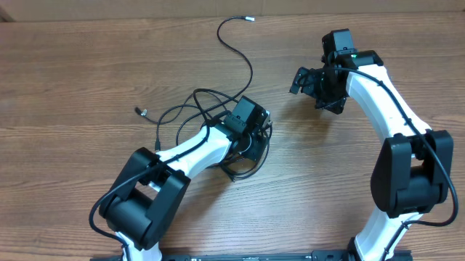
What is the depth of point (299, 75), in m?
0.815
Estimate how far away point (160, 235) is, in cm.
50.0
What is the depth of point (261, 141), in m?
0.813
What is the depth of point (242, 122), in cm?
70.9
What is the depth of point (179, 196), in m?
0.471
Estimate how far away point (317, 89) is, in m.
0.781
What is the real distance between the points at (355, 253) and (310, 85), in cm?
38.7
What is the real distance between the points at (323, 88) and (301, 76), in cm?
8.2
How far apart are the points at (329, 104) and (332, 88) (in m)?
0.081
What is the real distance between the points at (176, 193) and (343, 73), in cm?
38.8
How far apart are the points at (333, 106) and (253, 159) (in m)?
0.233
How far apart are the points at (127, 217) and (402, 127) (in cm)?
42.1
